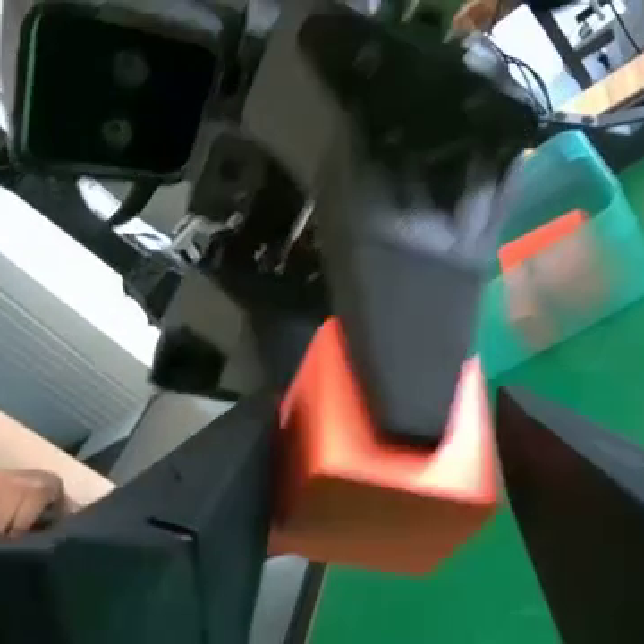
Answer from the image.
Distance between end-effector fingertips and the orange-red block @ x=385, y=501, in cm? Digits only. 2.5
